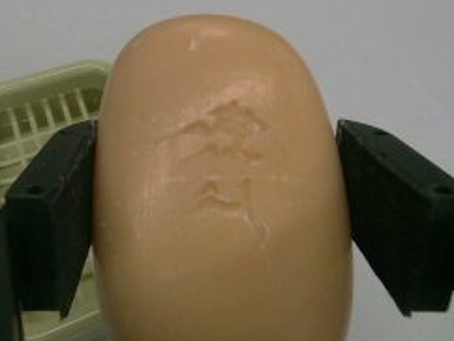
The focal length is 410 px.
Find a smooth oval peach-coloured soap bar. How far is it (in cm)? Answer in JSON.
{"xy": [222, 238], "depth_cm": 7.4}
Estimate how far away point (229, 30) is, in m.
0.095
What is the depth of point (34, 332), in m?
0.141
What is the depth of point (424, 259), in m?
0.067
